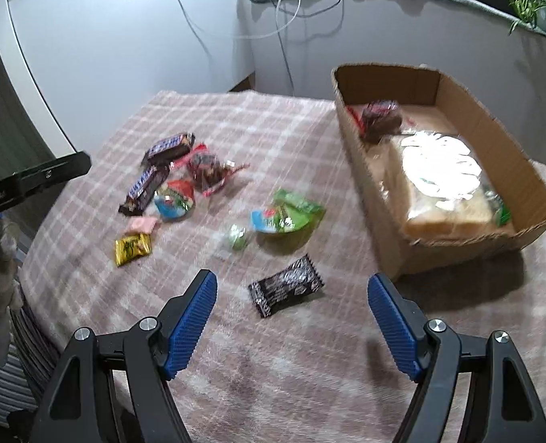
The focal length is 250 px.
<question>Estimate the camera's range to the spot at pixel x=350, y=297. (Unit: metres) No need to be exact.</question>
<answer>0.17 metres</answer>
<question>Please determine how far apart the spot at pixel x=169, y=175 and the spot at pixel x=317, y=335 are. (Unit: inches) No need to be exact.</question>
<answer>9 inches</answer>
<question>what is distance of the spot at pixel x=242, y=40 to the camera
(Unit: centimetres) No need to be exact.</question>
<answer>62 centimetres</answer>
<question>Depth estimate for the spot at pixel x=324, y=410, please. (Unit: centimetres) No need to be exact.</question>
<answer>12 centimetres</answer>
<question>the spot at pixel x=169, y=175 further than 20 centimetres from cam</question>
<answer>yep</answer>
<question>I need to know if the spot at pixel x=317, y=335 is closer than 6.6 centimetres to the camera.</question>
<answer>nope</answer>
